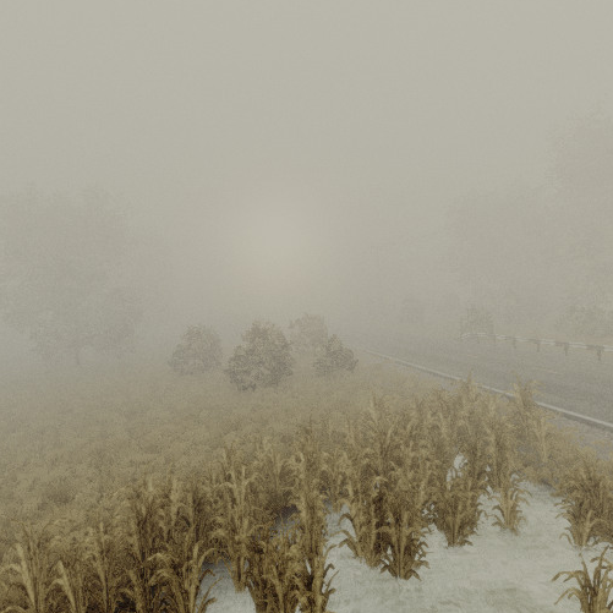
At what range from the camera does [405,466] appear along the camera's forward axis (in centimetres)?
845

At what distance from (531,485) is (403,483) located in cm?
388

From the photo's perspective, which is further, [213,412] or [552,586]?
[213,412]

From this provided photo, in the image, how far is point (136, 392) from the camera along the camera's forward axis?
24295 mm

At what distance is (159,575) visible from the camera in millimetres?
5912

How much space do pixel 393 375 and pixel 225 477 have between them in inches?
521

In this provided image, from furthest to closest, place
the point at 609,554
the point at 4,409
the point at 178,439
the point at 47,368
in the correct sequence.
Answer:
1. the point at 47,368
2. the point at 4,409
3. the point at 178,439
4. the point at 609,554

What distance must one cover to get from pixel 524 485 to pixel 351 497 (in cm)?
513

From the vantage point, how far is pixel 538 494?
939cm

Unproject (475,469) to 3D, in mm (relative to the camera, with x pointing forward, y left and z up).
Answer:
(9262, -4016, -3882)

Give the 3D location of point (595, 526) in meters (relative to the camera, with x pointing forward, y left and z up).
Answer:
(7.46, -5.55, -4.24)

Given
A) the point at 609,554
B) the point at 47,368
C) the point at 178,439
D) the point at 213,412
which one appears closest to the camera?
the point at 609,554

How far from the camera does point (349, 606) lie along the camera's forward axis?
22.4 ft

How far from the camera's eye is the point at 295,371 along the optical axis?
26.2 m

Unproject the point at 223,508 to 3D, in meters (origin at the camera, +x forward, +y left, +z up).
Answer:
(8.24, 1.74, -4.25)

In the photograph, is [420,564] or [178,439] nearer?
[420,564]

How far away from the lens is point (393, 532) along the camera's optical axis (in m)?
6.95

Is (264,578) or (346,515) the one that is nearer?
(264,578)

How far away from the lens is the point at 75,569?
6333 mm

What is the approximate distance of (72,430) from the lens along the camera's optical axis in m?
16.7
